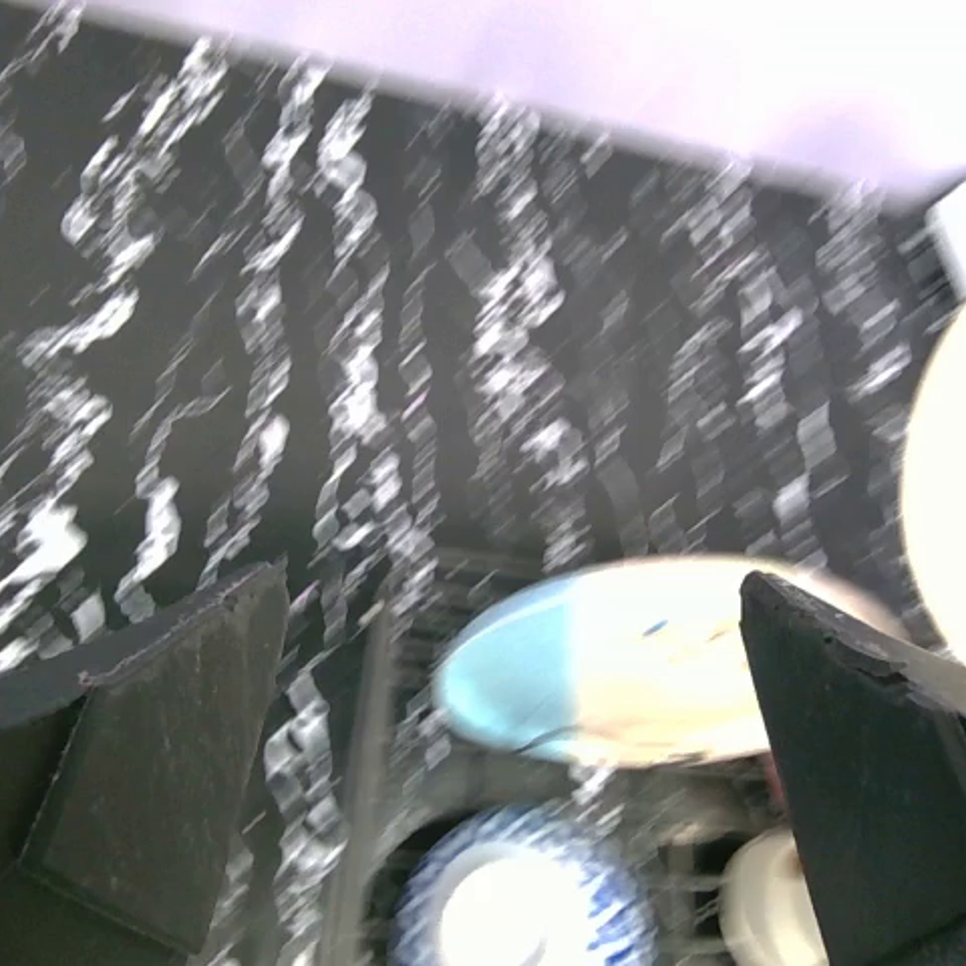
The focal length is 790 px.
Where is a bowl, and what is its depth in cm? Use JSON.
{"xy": [516, 890], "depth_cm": 31.8}
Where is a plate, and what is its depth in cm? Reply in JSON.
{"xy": [606, 665], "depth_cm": 35.3}
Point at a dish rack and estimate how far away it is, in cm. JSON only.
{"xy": [677, 820], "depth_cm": 45.2}
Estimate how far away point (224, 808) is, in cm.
12.0
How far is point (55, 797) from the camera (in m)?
0.076
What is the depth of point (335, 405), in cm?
49.5
